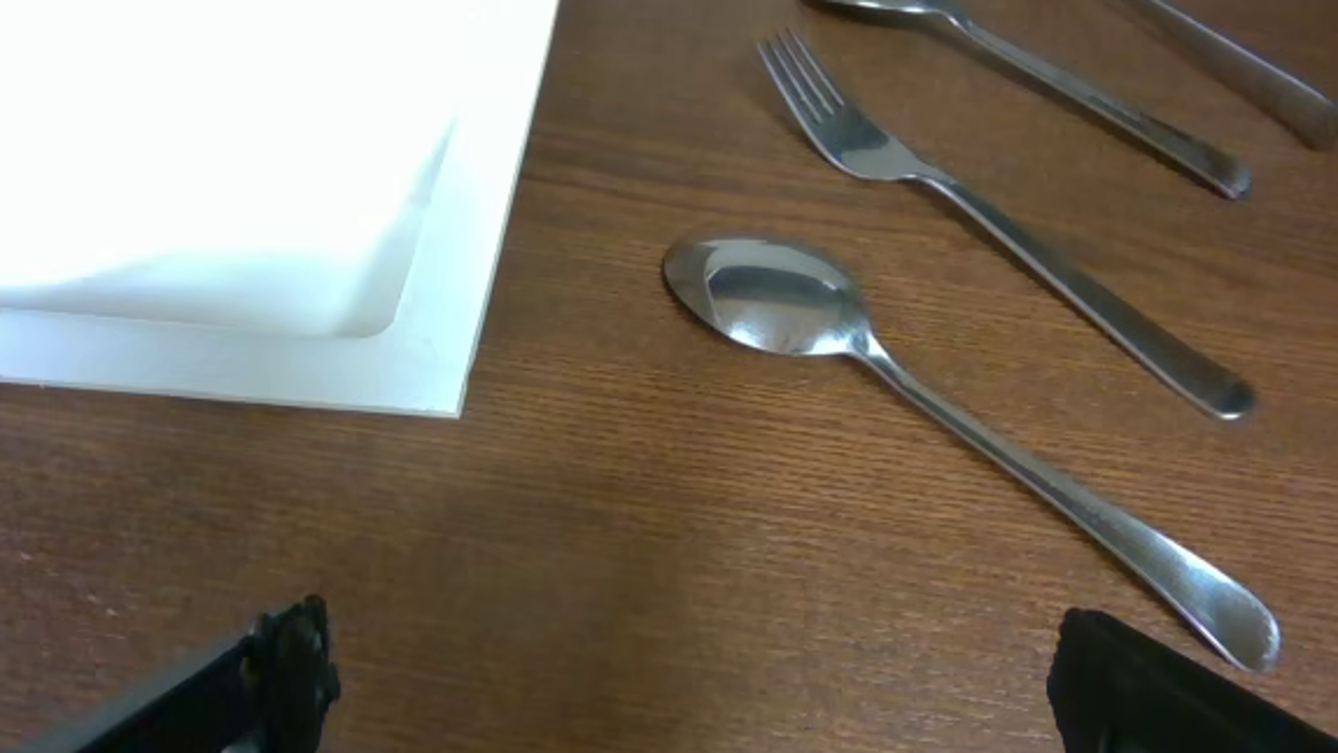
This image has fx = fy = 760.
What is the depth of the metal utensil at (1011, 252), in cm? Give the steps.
Real size ≈ 19.9 cm
Opposite edges: (763, 60), (1228, 419)
Apparent size = √((1228 - 763)² + (419 - 60)²) = 587 px
Depth = focal length · real size / apparent size = 760 · 19.9 / 587 = 25.8 cm
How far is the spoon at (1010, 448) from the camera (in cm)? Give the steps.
Real size ≈ 19.1 cm
Opposite edges: (690, 240), (1273, 618)
Apparent size = √((1273 - 690)² + (618 - 240)²) = 695 px
Depth = focal length · real size / apparent size = 760 · 19.1 / 695 = 20.9 cm
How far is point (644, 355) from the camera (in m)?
0.221
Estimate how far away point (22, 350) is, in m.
0.152
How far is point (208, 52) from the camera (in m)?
0.269
